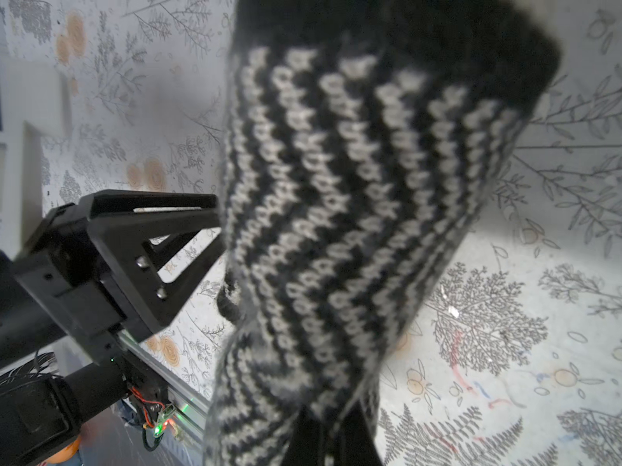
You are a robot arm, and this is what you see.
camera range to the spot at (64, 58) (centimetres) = 33.5
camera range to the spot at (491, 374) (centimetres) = 14.5
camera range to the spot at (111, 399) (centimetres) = 38.8
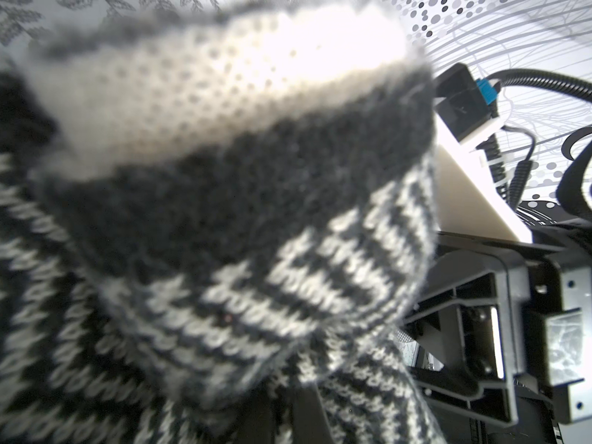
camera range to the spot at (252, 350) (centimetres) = 6.0
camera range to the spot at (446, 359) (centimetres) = 12.7
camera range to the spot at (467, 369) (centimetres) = 12.2
